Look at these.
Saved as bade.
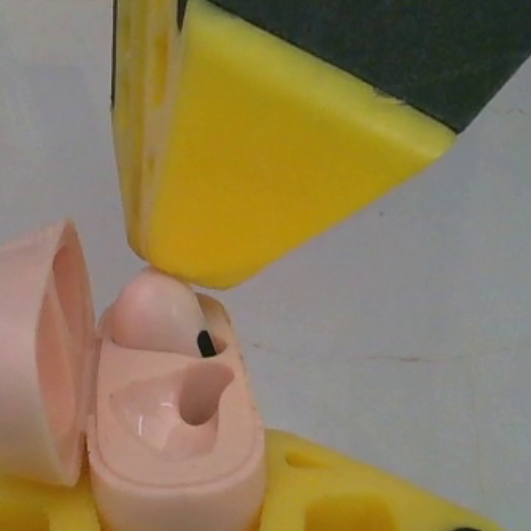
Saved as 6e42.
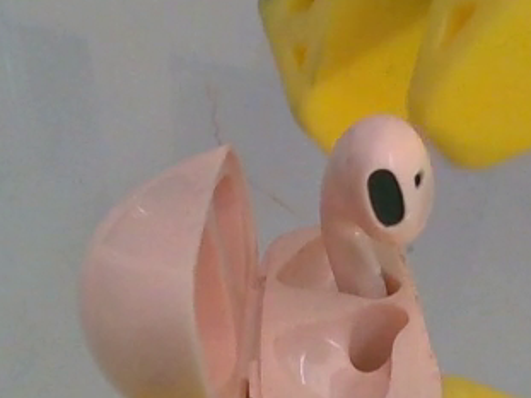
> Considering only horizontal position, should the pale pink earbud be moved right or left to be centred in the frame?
left
